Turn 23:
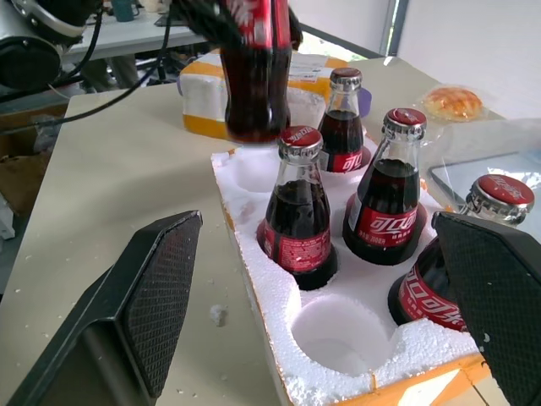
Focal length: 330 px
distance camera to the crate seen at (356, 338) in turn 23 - 23.8 cm
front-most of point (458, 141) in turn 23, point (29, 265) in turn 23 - point (29, 265) in turn 23
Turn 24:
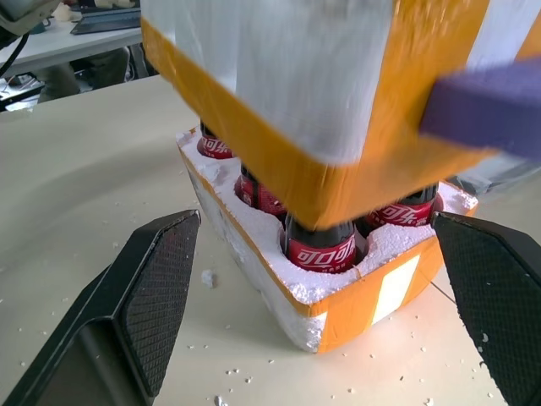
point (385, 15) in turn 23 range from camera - 95.5 cm
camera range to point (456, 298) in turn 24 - 8.9 cm
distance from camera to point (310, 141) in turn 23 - 21.5 cm
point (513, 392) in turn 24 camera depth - 6.7 cm
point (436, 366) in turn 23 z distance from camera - 19.0 cm
